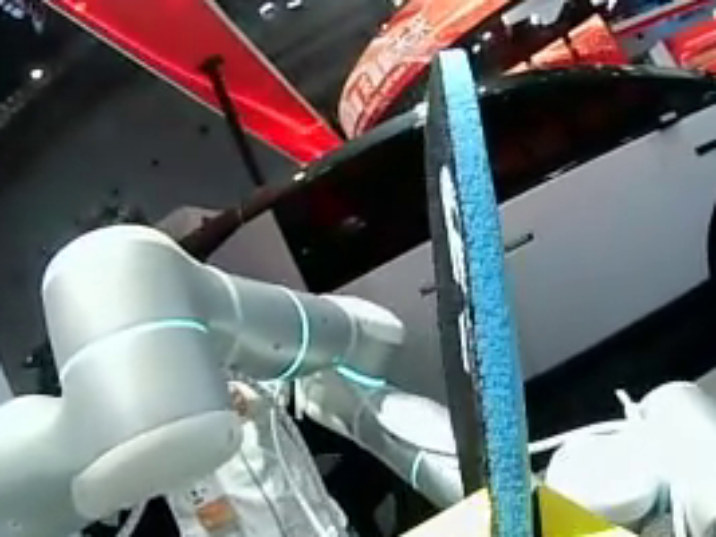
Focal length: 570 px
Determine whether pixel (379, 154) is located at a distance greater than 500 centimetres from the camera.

No

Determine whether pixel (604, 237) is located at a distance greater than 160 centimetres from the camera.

Yes

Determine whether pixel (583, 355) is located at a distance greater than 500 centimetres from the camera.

No

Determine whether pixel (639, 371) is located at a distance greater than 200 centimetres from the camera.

Yes

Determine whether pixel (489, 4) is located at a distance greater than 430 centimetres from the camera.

Yes

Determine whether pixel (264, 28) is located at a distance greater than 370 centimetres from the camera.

Yes

